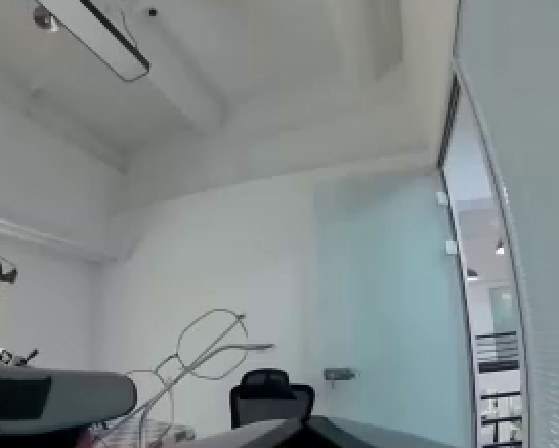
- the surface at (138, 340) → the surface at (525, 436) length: 2.9 m.
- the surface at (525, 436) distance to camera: 0.7 m.
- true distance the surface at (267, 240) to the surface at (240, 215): 0.4 m.
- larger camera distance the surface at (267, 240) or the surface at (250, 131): The surface at (250, 131).
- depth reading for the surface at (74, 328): 2.8 m.
